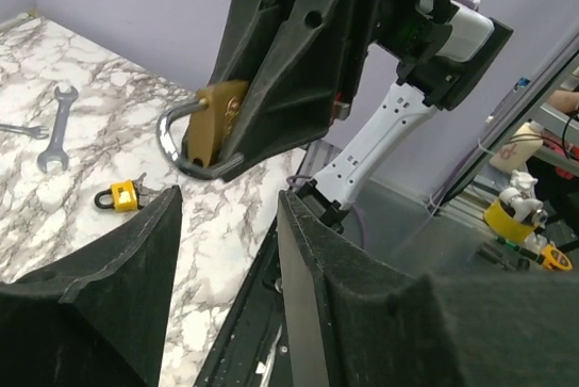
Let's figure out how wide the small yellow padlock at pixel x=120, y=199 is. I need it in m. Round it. 0.05 m
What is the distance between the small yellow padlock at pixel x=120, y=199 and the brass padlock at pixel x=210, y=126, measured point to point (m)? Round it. 0.53 m
